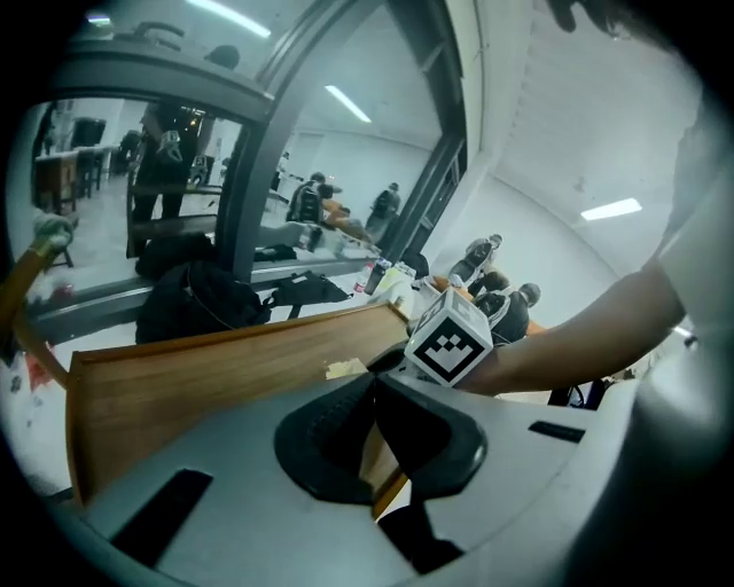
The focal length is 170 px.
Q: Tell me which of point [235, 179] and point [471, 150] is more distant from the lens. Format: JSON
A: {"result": "point [471, 150]"}
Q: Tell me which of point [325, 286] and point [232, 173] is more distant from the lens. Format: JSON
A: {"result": "point [325, 286]"}
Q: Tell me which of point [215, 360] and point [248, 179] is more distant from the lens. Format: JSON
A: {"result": "point [248, 179]"}
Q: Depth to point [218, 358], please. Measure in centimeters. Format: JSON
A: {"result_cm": 17.8}
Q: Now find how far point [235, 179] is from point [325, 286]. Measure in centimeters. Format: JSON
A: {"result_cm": 60.2}
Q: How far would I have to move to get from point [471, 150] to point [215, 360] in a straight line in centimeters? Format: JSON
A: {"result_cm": 290.1}
